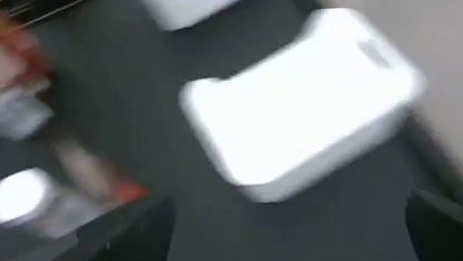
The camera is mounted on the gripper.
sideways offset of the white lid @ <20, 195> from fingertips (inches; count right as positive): -8.9
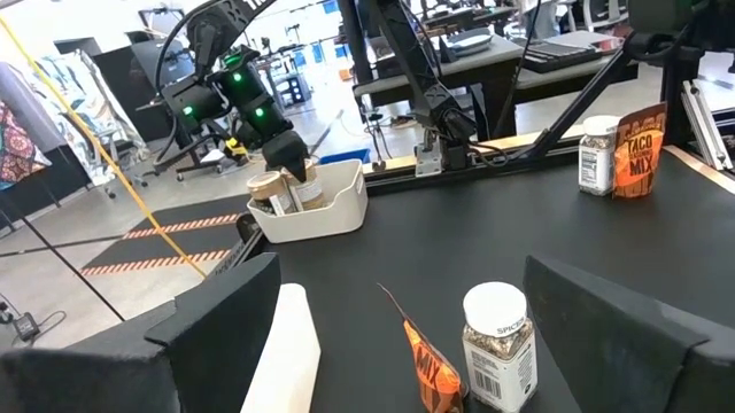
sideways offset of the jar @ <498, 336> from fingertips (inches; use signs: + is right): +3.2
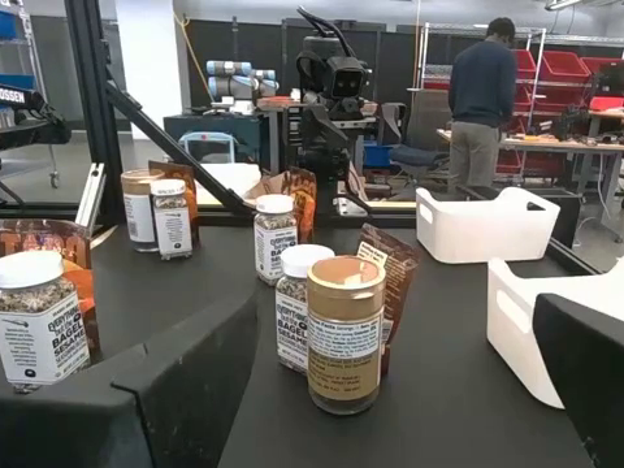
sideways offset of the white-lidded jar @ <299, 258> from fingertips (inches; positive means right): -2.4
